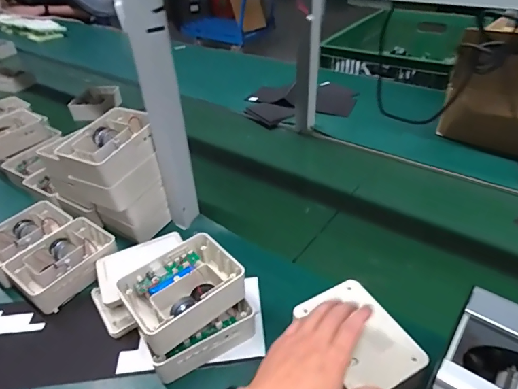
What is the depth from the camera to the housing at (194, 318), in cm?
51.0
